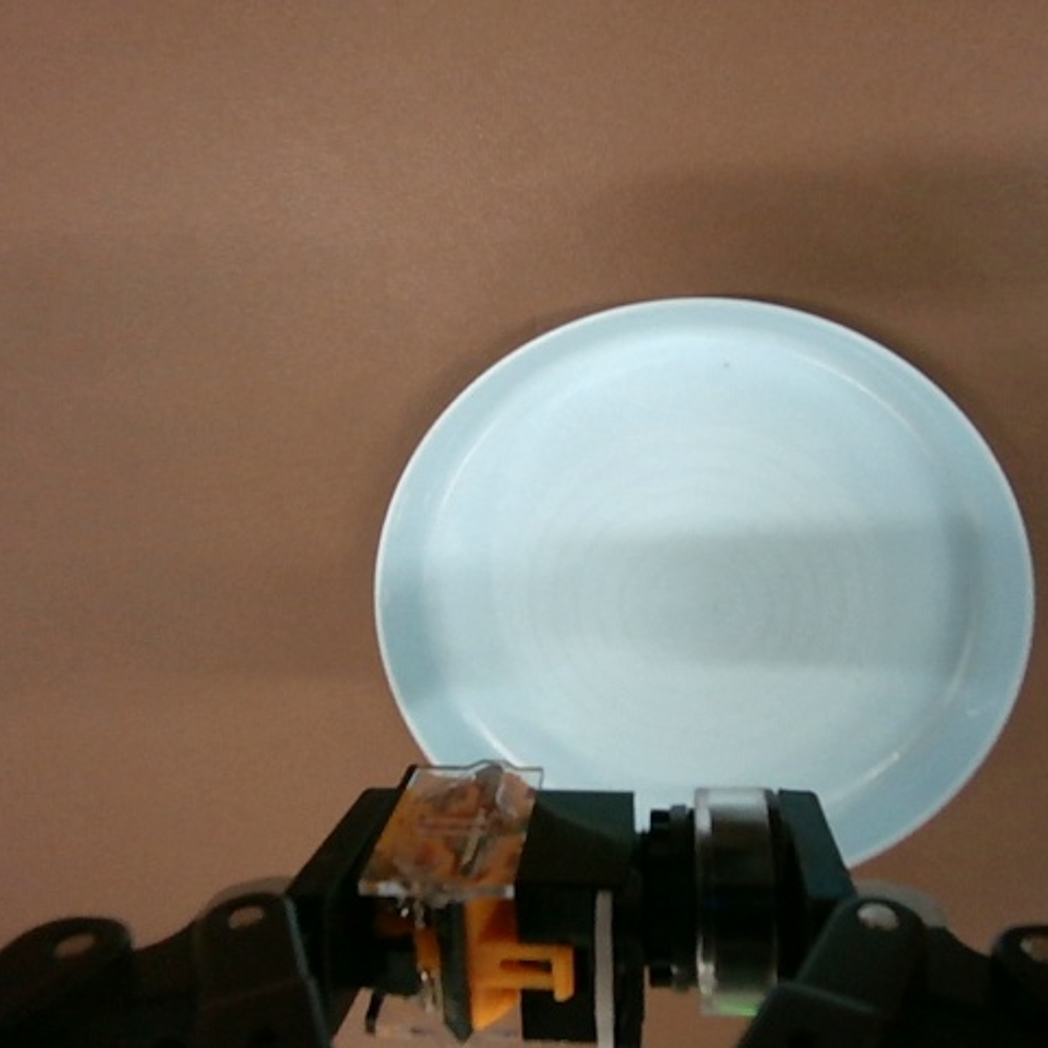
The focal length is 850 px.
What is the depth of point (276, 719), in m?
0.279
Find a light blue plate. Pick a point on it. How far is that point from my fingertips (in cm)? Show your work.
Where the fingertips would meet: pixel (587, 853), depth: about 16.4 cm
Light blue plate: pixel (704, 546), depth: about 24.4 cm
Forward = object depth - fingertip depth = 24.4 - 16.4 = 8.0 cm
Right of the fingertips: about 2.9 cm
Down from the fingertips: about -5.8 cm
Total distance = sqrt(forward^2 + right^2 + down^2) = sqrt(8.0^2 + 2.9^2 + (-5.8)^2) = 10.3 cm
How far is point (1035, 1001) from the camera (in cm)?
9.5
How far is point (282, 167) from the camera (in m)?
0.221
